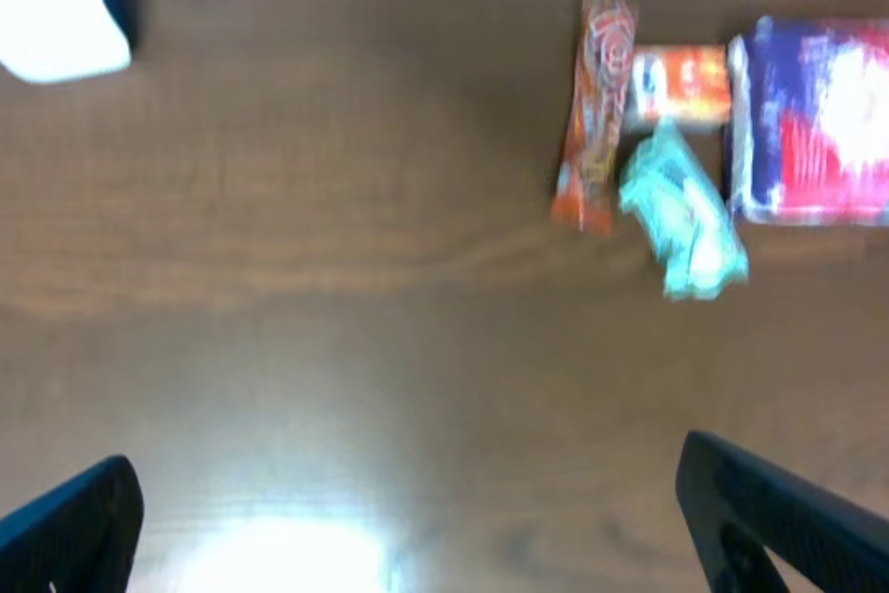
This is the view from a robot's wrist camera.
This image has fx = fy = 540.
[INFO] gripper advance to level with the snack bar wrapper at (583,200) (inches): 12.1
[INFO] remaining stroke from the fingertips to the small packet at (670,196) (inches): 11.6
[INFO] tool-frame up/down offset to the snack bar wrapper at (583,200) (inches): 1.1 down
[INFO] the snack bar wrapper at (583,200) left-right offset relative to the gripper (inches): 5.3 to the right
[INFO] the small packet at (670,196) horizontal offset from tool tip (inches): 7.5 to the right
